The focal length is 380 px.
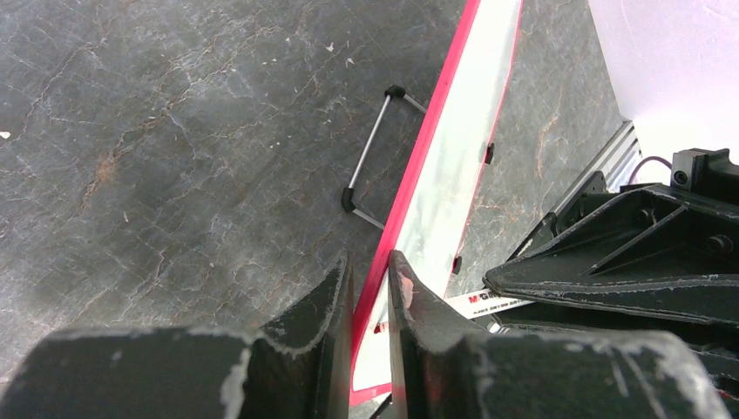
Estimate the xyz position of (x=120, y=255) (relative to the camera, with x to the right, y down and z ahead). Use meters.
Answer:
(-0.187, 0.032, 0.275)

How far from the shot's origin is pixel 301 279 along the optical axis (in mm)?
357

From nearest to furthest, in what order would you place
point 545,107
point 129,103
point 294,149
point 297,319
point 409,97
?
point 297,319 → point 129,103 → point 294,149 → point 409,97 → point 545,107

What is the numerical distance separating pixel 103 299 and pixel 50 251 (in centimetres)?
4.6

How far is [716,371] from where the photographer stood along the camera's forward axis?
123 millimetres

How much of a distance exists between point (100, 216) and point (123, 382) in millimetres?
294

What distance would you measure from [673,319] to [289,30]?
362mm

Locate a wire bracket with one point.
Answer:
[376, 125]

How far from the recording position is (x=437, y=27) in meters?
0.473

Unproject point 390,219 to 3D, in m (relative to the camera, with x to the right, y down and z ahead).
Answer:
(0.006, 0.003, 0.152)

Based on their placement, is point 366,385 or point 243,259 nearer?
point 366,385

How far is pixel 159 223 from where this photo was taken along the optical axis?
290 mm

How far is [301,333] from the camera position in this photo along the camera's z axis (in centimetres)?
7.4

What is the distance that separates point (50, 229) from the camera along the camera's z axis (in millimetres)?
252

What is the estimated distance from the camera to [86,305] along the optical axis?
263 mm

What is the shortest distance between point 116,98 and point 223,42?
98mm

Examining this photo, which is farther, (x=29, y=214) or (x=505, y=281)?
(x=29, y=214)

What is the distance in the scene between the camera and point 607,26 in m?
0.736
